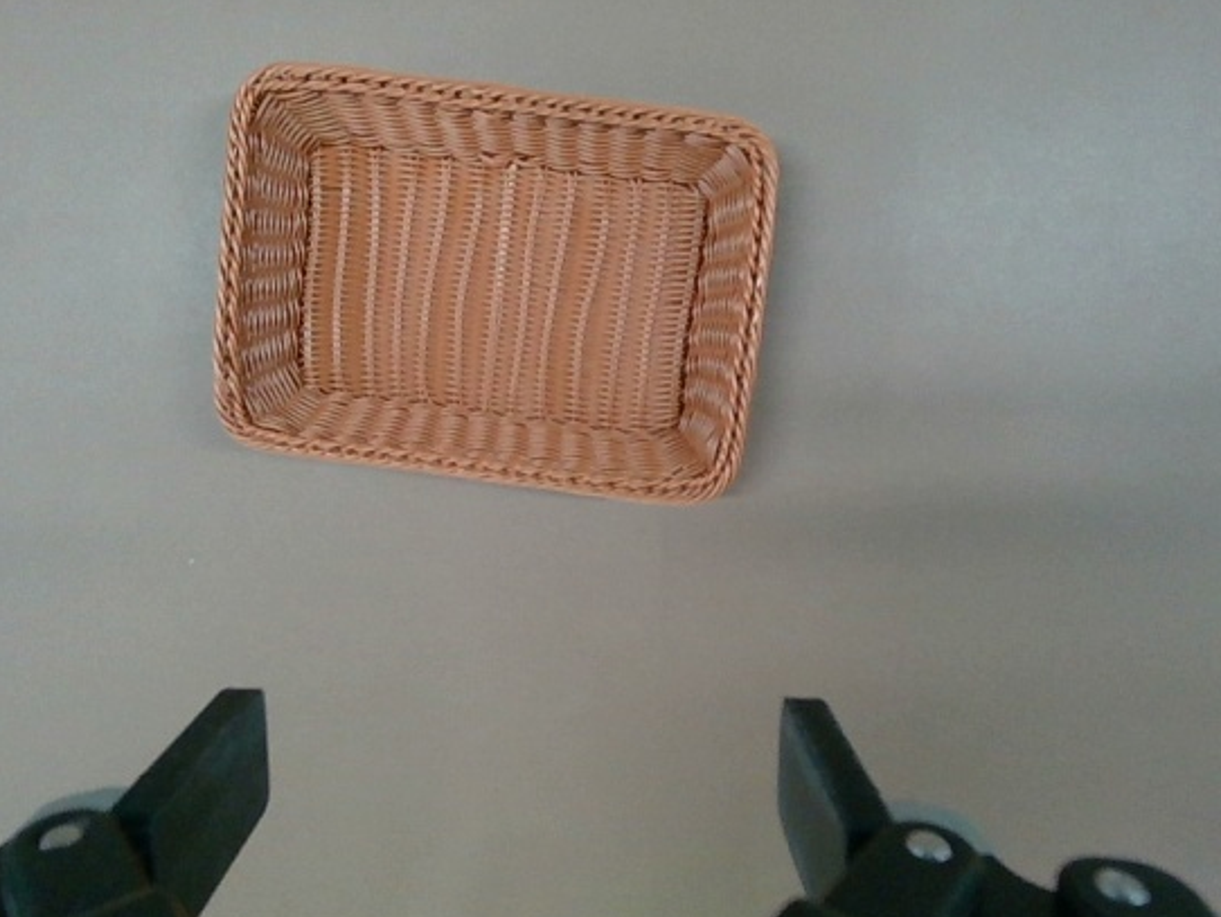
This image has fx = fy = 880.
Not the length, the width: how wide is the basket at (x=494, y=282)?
I'd say 24.5 cm.
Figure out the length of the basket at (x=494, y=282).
Approximately 34.4 cm.
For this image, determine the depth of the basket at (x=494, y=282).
It's 60.9 cm away.
